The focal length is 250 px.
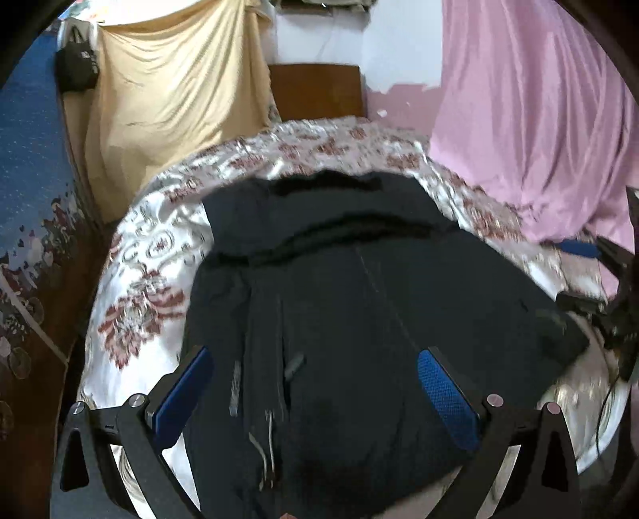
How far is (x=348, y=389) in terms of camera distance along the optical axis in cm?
18.8

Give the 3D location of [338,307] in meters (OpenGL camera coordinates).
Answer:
(0.026, -0.033, -0.279)

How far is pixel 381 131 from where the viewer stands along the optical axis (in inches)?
46.33

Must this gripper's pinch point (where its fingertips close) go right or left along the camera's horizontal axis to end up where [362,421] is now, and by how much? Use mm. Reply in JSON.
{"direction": "right", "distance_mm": 37}

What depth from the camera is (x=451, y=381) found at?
74 mm

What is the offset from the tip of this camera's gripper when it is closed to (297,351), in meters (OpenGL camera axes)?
(-0.016, -0.033, -0.087)

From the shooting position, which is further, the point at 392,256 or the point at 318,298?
the point at 392,256

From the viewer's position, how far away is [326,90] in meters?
1.429

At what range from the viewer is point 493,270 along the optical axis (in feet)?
1.035

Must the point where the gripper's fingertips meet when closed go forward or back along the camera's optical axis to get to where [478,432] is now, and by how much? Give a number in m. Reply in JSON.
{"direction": "back", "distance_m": 0.078}

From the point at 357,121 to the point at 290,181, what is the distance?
55.42 inches

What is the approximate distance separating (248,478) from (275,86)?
1.904m

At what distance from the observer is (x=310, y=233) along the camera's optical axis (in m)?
0.377

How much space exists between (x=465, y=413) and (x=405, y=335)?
0.191 meters

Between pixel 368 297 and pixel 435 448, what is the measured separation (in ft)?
0.631

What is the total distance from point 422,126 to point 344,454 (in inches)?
62.56

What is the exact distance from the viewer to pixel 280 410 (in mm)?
166

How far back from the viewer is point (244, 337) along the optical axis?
23.0cm

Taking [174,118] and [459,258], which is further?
[174,118]

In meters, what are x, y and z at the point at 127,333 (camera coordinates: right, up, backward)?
(-0.238, -0.070, -0.239)

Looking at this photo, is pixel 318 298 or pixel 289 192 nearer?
pixel 318 298

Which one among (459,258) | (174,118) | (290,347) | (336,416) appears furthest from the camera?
(174,118)

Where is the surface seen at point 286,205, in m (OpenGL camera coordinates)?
(-0.051, 0.131, -0.424)

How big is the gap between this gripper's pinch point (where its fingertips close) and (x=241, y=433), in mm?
97

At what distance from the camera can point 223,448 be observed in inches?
5.32

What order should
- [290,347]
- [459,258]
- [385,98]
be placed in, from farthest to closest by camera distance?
[385,98] → [459,258] → [290,347]

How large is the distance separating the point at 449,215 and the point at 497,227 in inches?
5.02
